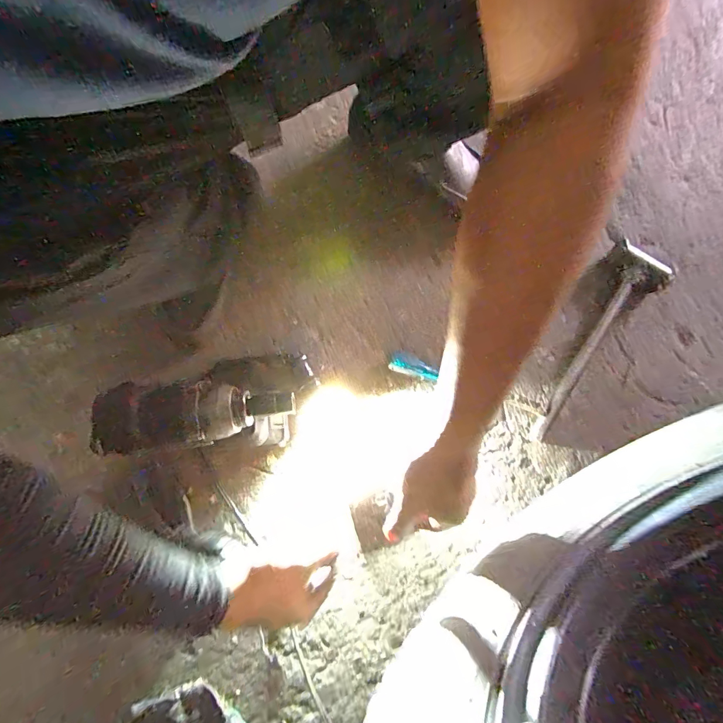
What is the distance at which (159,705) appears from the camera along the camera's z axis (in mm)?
514

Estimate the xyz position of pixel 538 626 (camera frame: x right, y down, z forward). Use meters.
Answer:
(0.142, 0.213, 0.315)

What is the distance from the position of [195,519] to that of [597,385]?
2.110ft

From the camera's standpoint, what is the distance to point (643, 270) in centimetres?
62.2

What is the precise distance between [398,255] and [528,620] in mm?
514

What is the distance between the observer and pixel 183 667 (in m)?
0.530

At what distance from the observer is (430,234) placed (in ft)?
2.110

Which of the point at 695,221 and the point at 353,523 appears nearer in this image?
the point at 353,523

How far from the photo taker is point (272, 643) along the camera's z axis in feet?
1.780

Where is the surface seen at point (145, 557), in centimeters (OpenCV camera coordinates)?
(-17.7, 16.1, 32.1)

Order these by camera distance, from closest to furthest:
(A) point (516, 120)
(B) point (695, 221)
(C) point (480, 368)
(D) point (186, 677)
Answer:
(A) point (516, 120)
(C) point (480, 368)
(D) point (186, 677)
(B) point (695, 221)

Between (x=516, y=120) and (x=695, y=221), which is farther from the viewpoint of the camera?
(x=695, y=221)

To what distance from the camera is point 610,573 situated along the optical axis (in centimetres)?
35.8

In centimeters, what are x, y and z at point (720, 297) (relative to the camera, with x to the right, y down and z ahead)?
(62.8, -11.1, 68.4)

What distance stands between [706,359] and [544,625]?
1.858 ft

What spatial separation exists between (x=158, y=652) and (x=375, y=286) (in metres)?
0.625

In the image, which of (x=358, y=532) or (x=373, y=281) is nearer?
(x=358, y=532)

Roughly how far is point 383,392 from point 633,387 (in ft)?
1.311

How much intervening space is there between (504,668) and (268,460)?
390 mm

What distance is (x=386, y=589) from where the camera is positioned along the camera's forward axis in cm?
55.4

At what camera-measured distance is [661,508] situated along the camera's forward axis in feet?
1.216

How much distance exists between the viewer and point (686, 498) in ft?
1.203

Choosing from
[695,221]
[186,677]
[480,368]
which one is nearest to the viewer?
[480,368]
